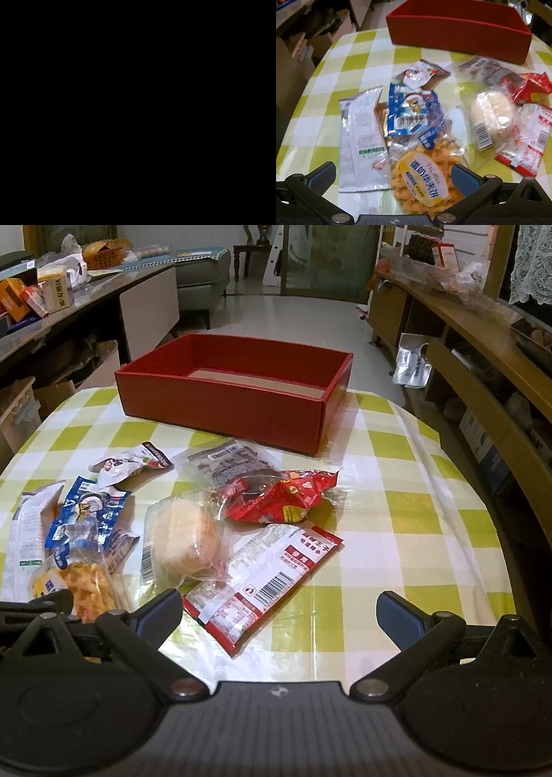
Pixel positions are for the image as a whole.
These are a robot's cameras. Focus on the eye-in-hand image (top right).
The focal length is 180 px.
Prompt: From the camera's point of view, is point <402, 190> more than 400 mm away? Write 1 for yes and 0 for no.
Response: 0

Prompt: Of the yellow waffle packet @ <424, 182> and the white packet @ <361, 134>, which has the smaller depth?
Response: Between the yellow waffle packet @ <424, 182> and the white packet @ <361, 134>, the one more in the foreground is the yellow waffle packet.

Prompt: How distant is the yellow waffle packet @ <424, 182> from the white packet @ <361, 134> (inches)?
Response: The distance from the white packet @ <361, 134> to the yellow waffle packet @ <424, 182> is 3.9 in.

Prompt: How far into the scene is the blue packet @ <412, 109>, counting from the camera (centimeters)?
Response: The camera sees the blue packet @ <412, 109> at a depth of 22.2 cm.

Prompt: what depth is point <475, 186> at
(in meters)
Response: The range from the camera to point <475, 186> is 0.100 m.

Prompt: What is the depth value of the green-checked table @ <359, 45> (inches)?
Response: Seen from the camera, the green-checked table @ <359, 45> lies at a depth of 15.8 in.

